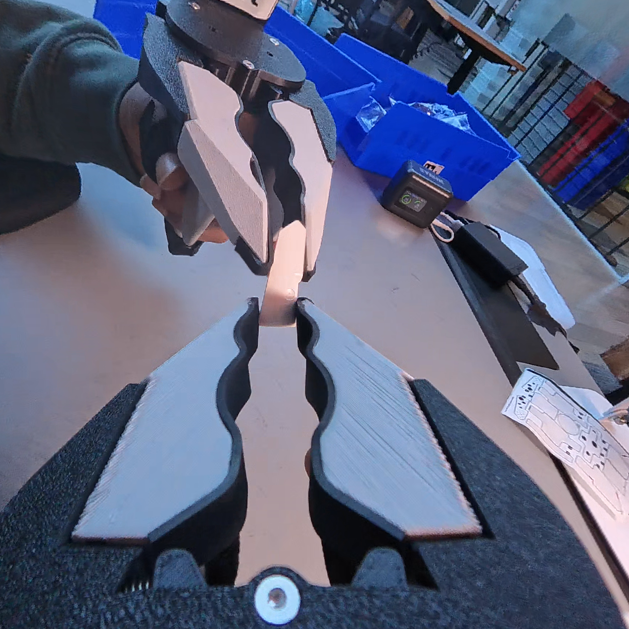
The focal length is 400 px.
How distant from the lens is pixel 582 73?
4654mm

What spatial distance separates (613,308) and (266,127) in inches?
143.58

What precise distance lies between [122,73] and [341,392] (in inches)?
9.38

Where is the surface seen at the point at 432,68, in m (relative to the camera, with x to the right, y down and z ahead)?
(1.355, -2.874, 5.105)

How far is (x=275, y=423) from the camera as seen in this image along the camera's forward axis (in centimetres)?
26.4

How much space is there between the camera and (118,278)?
0.278 metres

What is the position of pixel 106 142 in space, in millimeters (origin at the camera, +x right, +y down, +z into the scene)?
(-126, -102, 239)

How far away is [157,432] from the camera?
7.8cm

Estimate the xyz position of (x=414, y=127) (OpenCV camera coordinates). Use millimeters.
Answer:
(135, -255, 591)

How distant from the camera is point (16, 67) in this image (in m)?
0.234

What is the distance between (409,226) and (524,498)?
53.8cm

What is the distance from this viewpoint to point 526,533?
64mm

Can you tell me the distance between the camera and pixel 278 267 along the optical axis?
145 mm

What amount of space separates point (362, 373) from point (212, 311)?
0.729 feet

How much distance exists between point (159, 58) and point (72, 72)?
10.9 centimetres

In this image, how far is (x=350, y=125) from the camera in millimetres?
609

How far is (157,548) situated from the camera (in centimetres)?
5.8

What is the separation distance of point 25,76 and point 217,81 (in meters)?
0.141
